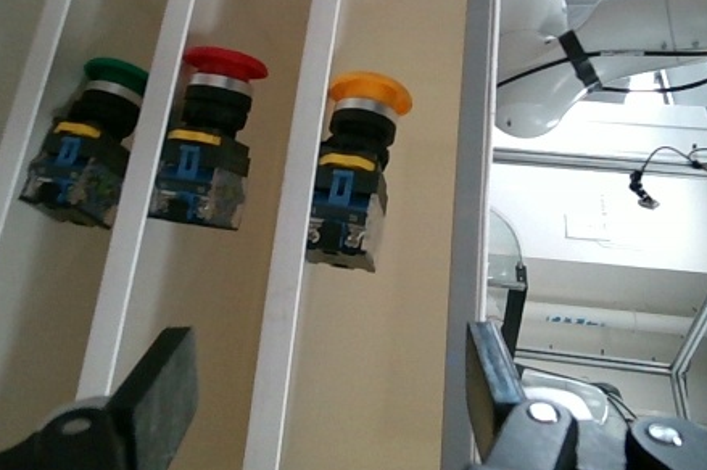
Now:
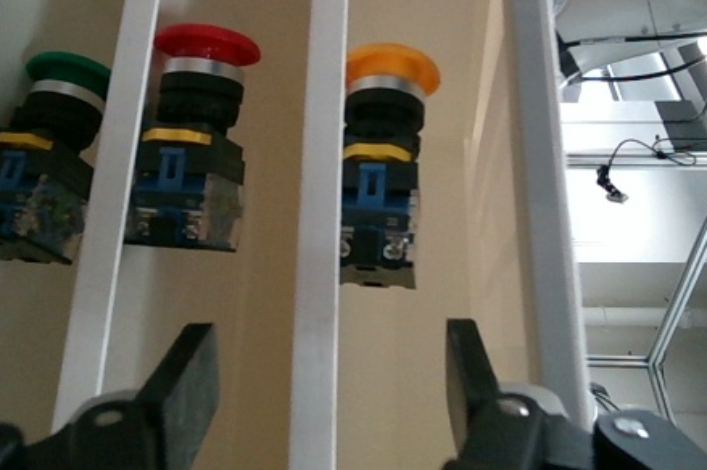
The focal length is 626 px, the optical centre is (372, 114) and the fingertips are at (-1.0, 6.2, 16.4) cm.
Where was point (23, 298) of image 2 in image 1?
[72, 252]
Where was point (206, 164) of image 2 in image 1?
[216, 161]
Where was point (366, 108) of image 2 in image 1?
[346, 124]
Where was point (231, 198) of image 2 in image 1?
[235, 188]
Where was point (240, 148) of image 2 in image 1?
[247, 148]
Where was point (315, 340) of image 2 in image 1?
[281, 304]
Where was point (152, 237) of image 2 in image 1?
[170, 214]
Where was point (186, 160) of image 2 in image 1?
[200, 156]
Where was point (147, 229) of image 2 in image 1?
[167, 207]
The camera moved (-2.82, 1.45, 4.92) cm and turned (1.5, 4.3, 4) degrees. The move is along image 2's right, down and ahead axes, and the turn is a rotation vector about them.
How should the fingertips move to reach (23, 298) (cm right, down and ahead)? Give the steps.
In image 1: (72, 252)
Lens distortion: small
Without the rotation = (72, 252) rotated by (-1.5, -4.3, -4) degrees = (21, 298)
Disparity in x = 21 - 23 = -2 px, too small to triangulate
Estimated depth ≈ 24.2 cm
Right of the camera = (x - centre x) × depth / focal length = (23 - 372) × 24.2 / 626 = -13.5 cm
Down from the camera = (y - centre y) × depth / focal length = (298 - 114) × 24.2 / 626 = 7.1 cm
From the fingertips = (right, down, depth) - fingertips = (-13.5, 7.1, 24.2) - (-1.0, 6.2, 16.4) = (-12.5, 0.9, 7.8) cm
Would the fingertips close on that exact spot? no
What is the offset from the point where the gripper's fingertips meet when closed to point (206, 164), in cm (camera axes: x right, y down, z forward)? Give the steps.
In image 1: (216, 161)
Lens distortion: small
Without the rotation = (216, 161) rotated by (-1.5, -4.3, -4) degrees = (169, 191)
Disparity in x = 169 - 206 = -37 px
Pixels from centre = 169 - 372 = -203 px
Depth = (focal length × move right - pixels from centre × move ahead) / disparity = (626 × (-2.82) - (-203) × 4.92) / (-37) = (-1765.32 - (-998.76)) / (-37) = -766.56 / (-37) = 20.7 cm
Right of the camera = (x - centre x) × depth / focal length = (206 - 372) × 20.7 / 626 = -5.5 cm
Down from the camera = (y - centre y) × depth / focal length = (164 - 114) × 20.7 / 626 = 1.7 cm
From the fingertips = (right, down, depth) - fingertips = (-5.5, 1.7, 20.7) - (-1.0, 6.2, 16.4) = (-4.5, -4.5, 4.3) cm
Would the fingertips close on that exact spot? no
